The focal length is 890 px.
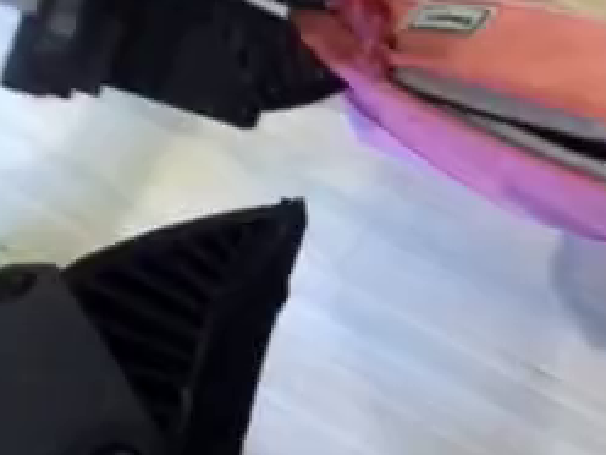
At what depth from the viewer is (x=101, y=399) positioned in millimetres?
129

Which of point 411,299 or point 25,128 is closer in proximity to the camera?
point 411,299

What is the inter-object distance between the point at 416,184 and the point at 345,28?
4.37 inches

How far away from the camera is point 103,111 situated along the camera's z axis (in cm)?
50.9

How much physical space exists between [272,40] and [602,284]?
6.86 inches

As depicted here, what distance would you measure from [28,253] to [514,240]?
286 millimetres

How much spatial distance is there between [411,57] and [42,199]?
0.281 m

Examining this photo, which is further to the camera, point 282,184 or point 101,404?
point 282,184

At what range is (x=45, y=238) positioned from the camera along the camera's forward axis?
539mm

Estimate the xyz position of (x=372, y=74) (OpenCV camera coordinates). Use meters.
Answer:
(0.024, -0.054, 0.317)

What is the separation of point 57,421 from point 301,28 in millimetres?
226

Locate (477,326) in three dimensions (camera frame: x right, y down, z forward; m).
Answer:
(0.079, 0.046, 0.407)

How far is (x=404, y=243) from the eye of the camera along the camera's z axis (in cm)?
42.3

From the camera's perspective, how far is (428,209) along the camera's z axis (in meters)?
0.415

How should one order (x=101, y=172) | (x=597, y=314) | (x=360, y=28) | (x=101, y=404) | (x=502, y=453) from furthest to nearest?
(x=101, y=172) > (x=502, y=453) > (x=597, y=314) > (x=360, y=28) > (x=101, y=404)

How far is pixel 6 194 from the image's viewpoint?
0.550 meters

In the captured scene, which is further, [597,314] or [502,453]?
[502,453]

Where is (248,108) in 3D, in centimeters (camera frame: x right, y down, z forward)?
(-1.8, -4.1, 31.8)

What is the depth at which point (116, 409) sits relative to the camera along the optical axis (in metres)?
0.127

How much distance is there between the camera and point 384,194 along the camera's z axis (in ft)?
1.397

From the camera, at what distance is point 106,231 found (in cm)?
51.6

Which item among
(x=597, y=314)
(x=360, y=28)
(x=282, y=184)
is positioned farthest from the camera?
(x=282, y=184)

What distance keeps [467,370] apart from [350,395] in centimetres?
6.3
